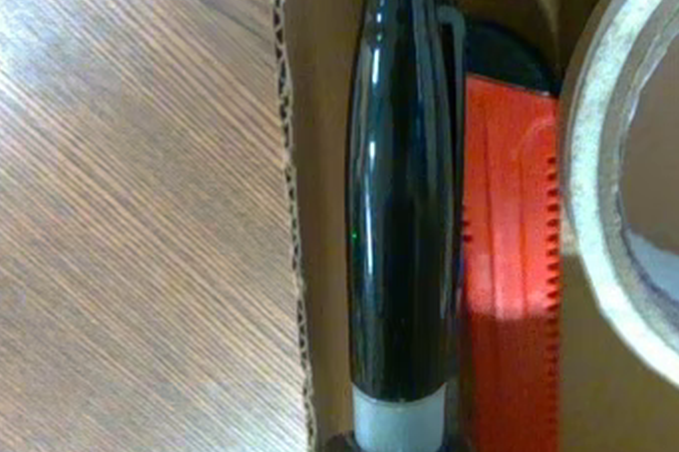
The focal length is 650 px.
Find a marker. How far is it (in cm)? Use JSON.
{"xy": [405, 122], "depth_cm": 7.5}
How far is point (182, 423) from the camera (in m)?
0.21
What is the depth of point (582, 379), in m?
0.19
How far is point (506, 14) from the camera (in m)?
0.16
